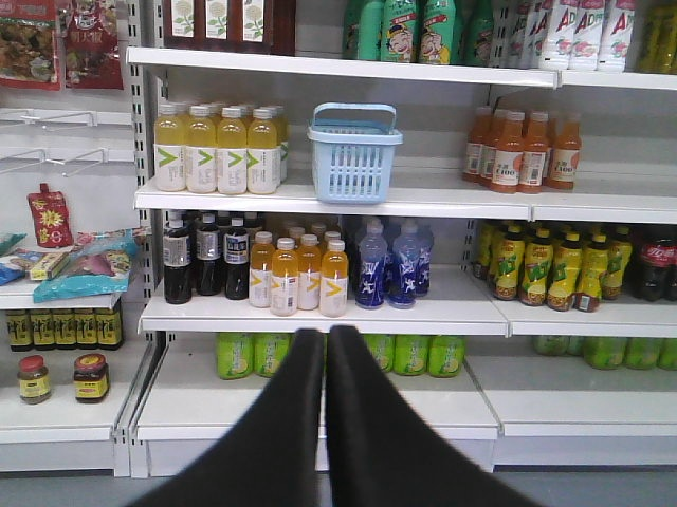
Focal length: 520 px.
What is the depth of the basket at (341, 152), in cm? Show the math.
Real span ≈ 17.2 cm
Edges: (312, 152), (394, 154)
Span in pixels = √((394 − 312)² + (154 − 152)²) = 82 px
Depth = focal length × real span / span in pixels = 520 × 17.2 / 82 = 109.1 cm
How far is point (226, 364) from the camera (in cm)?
140.8
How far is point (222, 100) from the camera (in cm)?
140.8
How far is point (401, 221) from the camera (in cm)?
131.6
